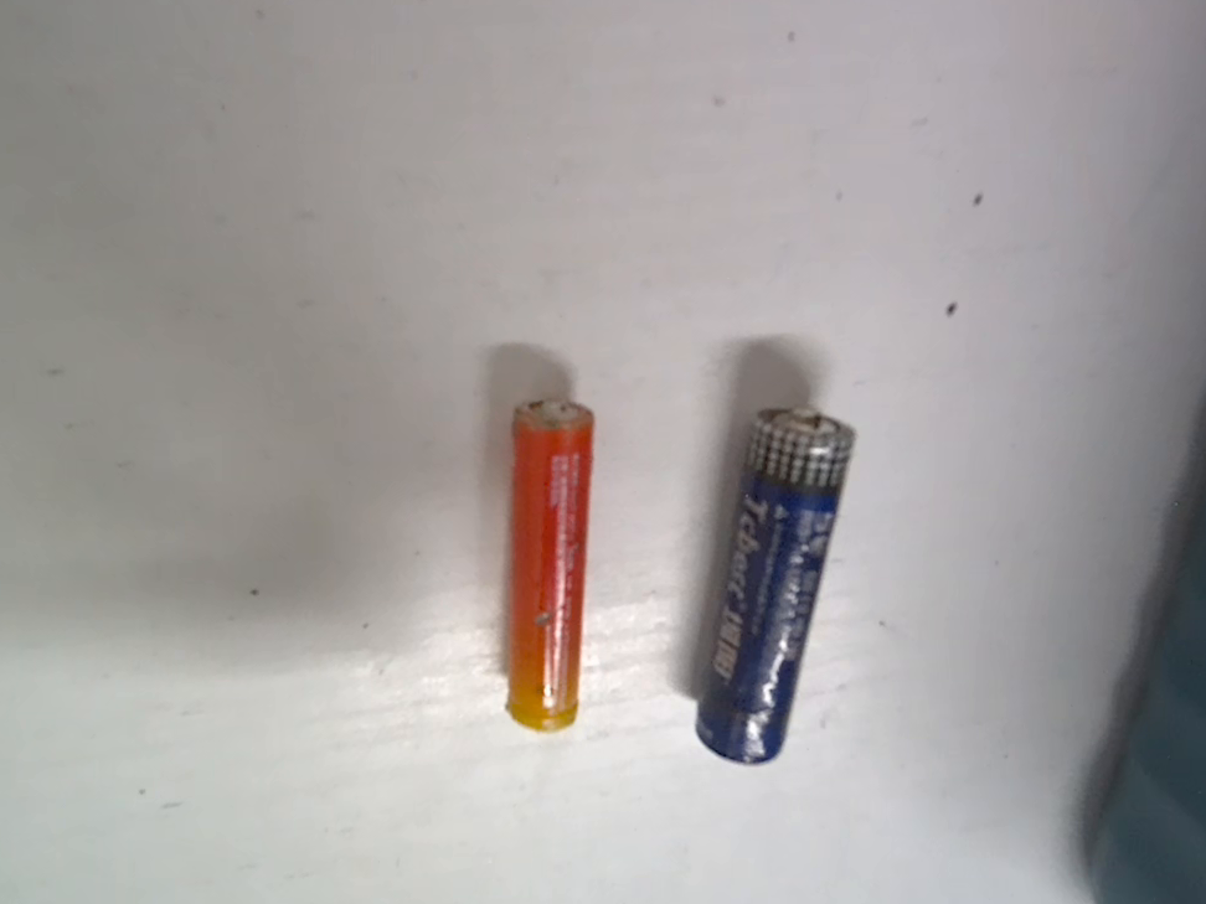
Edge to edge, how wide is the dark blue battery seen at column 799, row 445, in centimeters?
1.2 cm
